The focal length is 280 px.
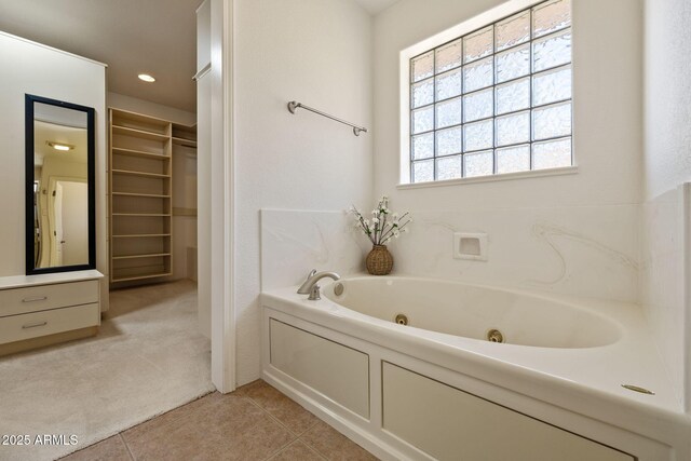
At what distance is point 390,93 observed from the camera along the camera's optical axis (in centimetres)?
218

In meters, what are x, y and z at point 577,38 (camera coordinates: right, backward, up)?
(1.17, -1.40, 0.97)

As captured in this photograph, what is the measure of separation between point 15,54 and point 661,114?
405 cm

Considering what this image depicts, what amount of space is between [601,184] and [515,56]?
3.15ft

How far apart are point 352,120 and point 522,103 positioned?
1.10 m

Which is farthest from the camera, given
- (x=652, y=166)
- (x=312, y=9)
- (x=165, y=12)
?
(x=165, y=12)

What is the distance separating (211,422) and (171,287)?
3.13 m

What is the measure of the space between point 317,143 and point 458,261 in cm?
120

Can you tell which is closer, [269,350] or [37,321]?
[269,350]

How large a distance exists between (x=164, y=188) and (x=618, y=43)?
4841mm

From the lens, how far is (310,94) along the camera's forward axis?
1804 millimetres

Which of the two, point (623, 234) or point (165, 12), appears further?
point (165, 12)

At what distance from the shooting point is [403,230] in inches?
80.4

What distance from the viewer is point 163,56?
9.25 ft

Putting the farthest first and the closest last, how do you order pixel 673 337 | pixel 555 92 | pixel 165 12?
1. pixel 165 12
2. pixel 555 92
3. pixel 673 337

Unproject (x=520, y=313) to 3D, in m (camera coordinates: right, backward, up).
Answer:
(0.89, -1.40, -0.42)

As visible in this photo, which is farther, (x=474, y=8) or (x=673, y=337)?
(x=474, y=8)

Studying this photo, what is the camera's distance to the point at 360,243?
215 centimetres

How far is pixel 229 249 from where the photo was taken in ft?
4.63

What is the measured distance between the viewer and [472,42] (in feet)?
6.22

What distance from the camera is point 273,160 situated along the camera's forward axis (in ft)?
5.28

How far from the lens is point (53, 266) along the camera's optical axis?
2.35 meters

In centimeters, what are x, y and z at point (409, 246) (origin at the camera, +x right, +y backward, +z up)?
(47, -201, -12)
